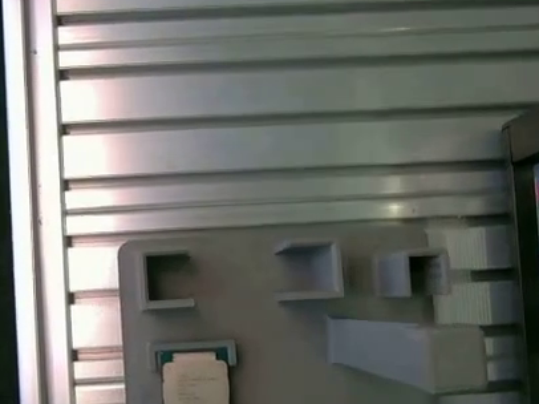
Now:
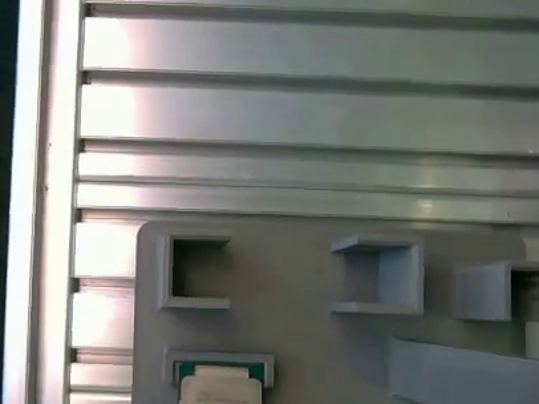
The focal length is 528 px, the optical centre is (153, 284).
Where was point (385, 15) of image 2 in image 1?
[301, 59]
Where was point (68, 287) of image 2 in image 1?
[65, 301]
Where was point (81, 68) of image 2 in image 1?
[60, 122]
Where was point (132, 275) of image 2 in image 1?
[116, 286]
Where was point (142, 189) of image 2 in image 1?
[119, 216]
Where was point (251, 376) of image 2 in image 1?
[218, 358]
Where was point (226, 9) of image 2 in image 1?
[173, 65]
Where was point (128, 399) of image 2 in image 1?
[122, 386]
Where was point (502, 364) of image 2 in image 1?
[391, 329]
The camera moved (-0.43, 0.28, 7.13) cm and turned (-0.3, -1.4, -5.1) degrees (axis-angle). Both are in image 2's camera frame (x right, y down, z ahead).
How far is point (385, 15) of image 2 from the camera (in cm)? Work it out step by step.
Same point in image 1: (301, 59)
Lens distortion: small
With the camera's turn undone = (301, 59) rotated by (0.3, 1.4, 5.1) degrees = (335, 69)
Parallax in y = 69 - 15 = 54 px
Pixels from centre = 69 - 284 = -215 px
Depth = (focal length * move down - pixels from centre * move ahead) / parallax = (528 * 0.28 - (-215) * 7.13) / 54 = (147.84 - (-1532.95)) / 54 = 1680.79 / 54 = 31.1 cm
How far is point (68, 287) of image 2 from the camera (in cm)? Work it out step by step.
Same point in image 1: (65, 301)
Lens distortion: small
With the camera's turn undone = (65, 301) rotated by (0.3, 1.4, 5.1) degrees = (77, 291)
Parallax in x = 77 - 68 = 9 px, too small to triangulate
Depth ≈ 29.9 cm
